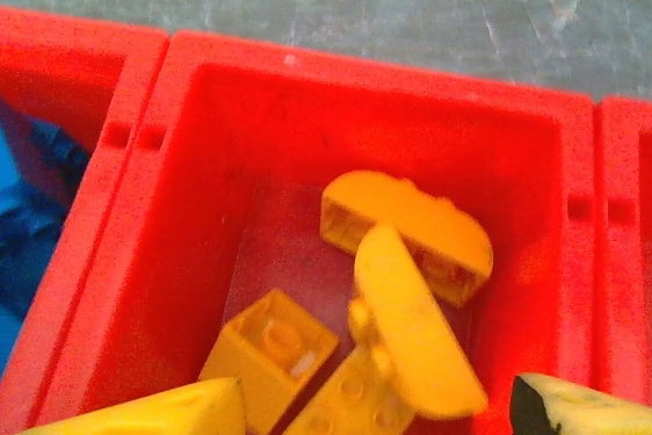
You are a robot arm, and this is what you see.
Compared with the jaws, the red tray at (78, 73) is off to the left.
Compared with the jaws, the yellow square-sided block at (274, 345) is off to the left.
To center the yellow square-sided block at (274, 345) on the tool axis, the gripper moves 33 millimeters left and 31 millimeters down.
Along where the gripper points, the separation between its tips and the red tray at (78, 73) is 74 millimeters.
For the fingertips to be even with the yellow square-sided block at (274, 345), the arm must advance 53 millimeters.
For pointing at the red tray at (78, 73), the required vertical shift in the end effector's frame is up.
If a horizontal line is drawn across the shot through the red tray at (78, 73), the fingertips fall below it.
